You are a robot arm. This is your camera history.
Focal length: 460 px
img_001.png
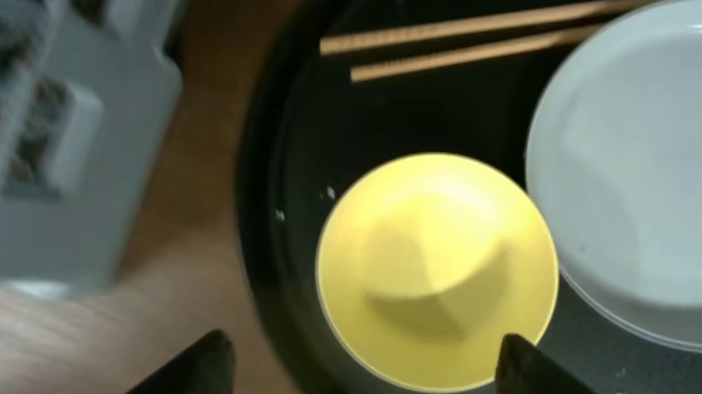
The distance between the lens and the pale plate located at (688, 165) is 255 mm.
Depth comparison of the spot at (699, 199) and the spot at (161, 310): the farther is the spot at (161, 310).
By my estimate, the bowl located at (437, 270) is 277 mm from the camera.
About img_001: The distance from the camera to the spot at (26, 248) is 249 mm.
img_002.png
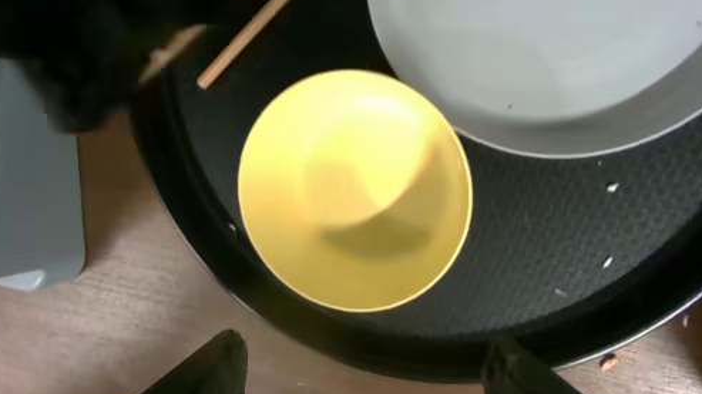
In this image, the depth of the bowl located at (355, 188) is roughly 274 mm.
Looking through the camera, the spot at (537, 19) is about 227 mm away.
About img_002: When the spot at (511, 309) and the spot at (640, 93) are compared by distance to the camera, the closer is the spot at (640, 93).
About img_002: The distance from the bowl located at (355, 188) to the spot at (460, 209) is 65 mm.
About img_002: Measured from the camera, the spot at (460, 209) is 240 mm away.
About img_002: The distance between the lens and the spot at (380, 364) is 276 mm.
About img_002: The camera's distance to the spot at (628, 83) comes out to 220 mm.
